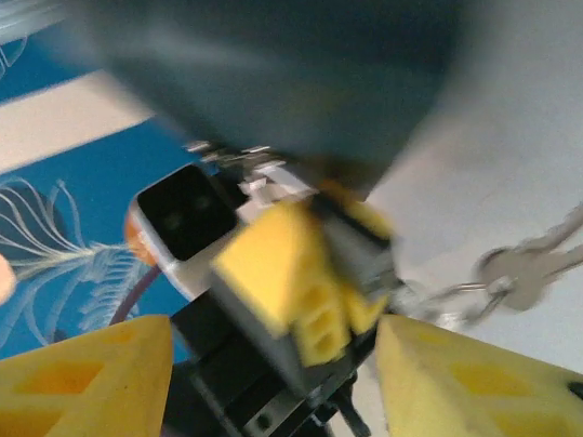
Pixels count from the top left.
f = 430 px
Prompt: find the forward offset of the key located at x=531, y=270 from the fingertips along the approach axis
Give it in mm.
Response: It's 105 millimetres.

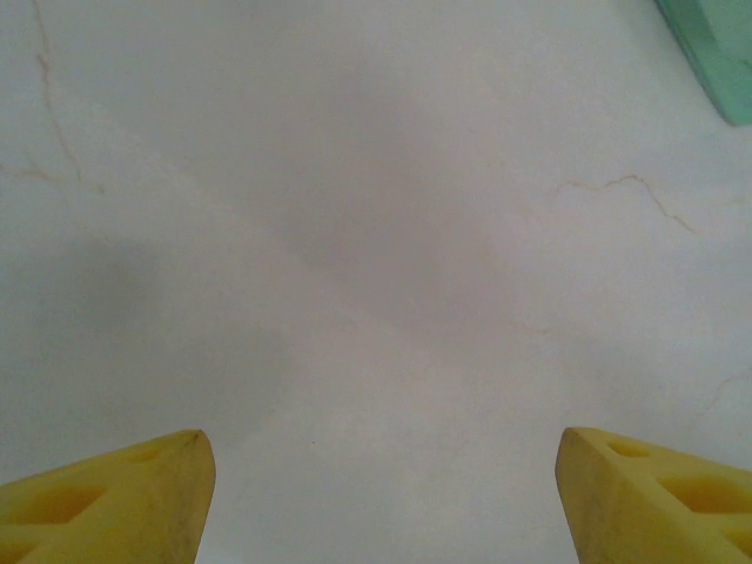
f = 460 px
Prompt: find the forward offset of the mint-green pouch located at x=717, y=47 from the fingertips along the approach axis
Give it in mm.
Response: It's 210 millimetres.

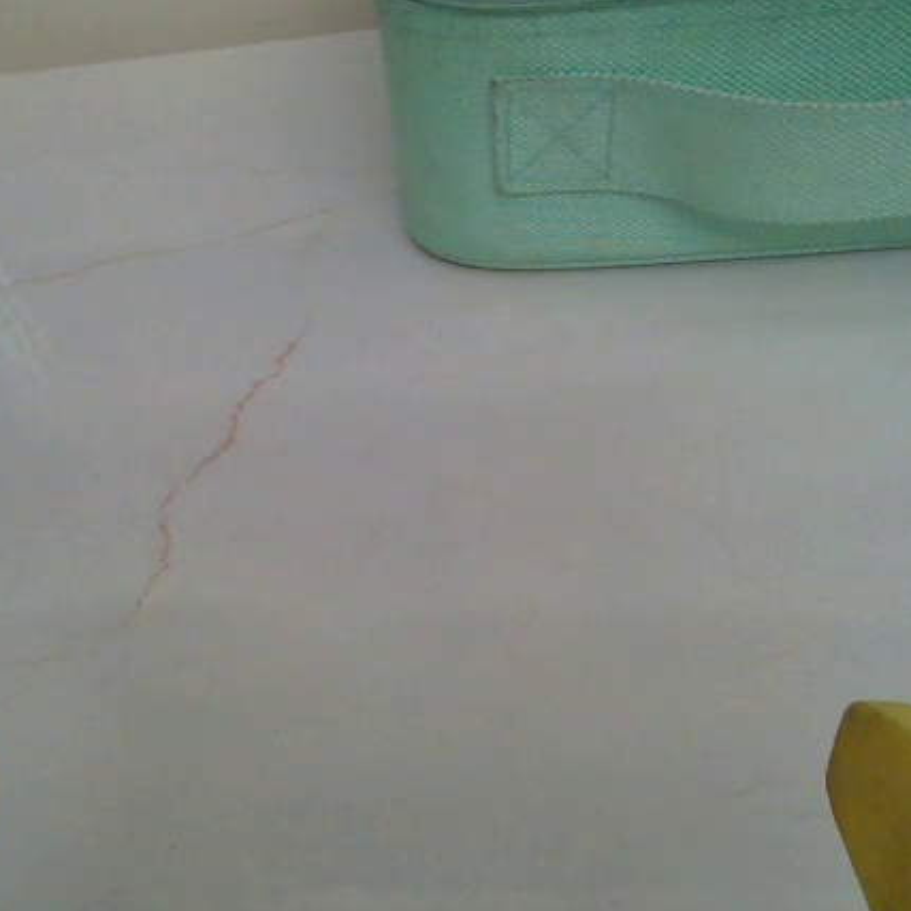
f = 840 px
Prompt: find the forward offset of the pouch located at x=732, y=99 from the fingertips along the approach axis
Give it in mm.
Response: It's 151 millimetres.

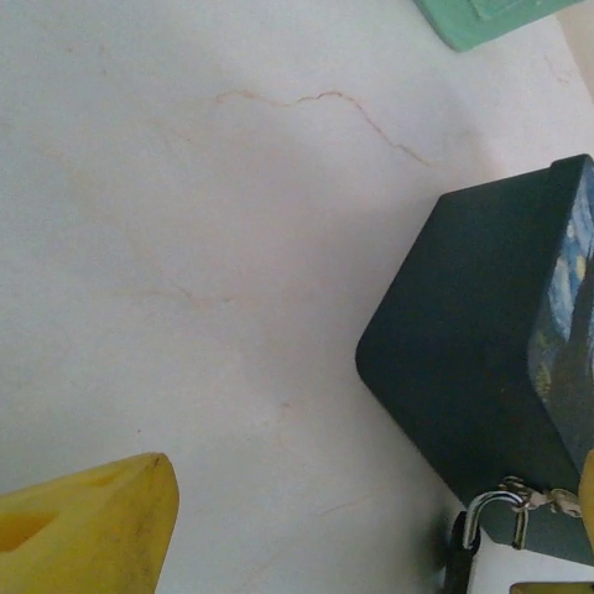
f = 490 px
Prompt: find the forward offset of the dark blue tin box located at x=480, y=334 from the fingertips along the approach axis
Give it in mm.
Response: It's 73 millimetres.

